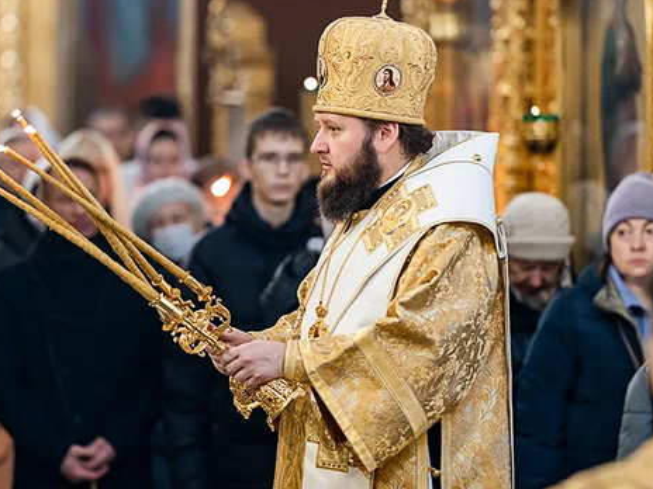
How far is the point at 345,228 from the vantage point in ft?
15.1

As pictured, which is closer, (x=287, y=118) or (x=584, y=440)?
(x=584, y=440)

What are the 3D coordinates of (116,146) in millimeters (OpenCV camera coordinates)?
(-1328, -617, 12449)

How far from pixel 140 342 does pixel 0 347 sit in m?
0.43

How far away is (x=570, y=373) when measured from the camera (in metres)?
5.24

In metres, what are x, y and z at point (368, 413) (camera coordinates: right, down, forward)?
(0.09, 0.36, 4.18)

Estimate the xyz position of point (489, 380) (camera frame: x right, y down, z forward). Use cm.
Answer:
(36, 30, 440)

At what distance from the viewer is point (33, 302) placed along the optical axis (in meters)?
6.15

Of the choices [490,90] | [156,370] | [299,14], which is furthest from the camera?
[299,14]

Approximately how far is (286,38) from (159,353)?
351 inches

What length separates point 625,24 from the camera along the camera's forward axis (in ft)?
24.3

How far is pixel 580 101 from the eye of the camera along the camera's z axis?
800cm

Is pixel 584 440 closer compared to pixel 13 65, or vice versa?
pixel 584 440

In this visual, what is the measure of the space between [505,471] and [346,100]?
3.01 feet

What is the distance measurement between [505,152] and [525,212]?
7.49 feet

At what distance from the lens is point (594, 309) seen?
5249 mm

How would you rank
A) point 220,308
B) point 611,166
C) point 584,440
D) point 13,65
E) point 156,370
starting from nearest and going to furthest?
point 220,308, point 584,440, point 156,370, point 611,166, point 13,65

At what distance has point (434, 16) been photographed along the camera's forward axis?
9761mm

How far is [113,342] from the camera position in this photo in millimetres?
6150

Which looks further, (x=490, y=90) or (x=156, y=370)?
(x=490, y=90)

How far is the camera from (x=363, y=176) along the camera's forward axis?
4.49 metres

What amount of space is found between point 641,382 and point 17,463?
7.41 ft

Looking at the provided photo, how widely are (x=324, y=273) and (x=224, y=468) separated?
4.72ft
